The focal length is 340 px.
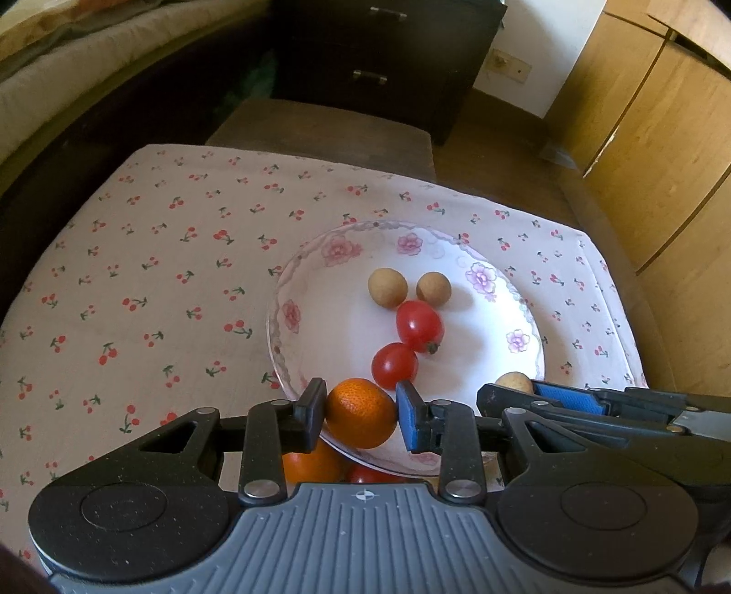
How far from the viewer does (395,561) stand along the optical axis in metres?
0.043

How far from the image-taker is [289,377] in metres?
0.173

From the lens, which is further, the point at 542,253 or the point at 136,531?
the point at 542,253

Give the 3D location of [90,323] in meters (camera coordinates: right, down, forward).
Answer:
(-0.191, 0.009, 0.181)

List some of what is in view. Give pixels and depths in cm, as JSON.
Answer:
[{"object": "plate", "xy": [293, 293], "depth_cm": 20.9}, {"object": "cherry-print cloth", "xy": [137, 274], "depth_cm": 21.4}]

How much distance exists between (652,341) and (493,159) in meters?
0.744

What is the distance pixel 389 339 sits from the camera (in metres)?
0.230

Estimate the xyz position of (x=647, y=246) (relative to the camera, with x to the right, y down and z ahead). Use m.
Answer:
(0.699, -0.157, 0.619)

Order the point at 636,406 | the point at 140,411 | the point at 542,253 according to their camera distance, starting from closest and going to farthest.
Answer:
the point at 636,406
the point at 140,411
the point at 542,253

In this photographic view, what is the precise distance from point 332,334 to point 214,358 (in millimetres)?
78

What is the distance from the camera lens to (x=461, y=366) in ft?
0.755

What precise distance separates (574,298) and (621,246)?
64.2 cm

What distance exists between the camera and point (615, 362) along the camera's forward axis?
27.0 cm

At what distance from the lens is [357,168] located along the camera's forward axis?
343mm

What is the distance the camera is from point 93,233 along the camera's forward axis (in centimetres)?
22.1

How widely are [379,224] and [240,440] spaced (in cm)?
19.8

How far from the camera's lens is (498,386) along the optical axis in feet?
0.541

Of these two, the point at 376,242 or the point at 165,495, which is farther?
the point at 376,242
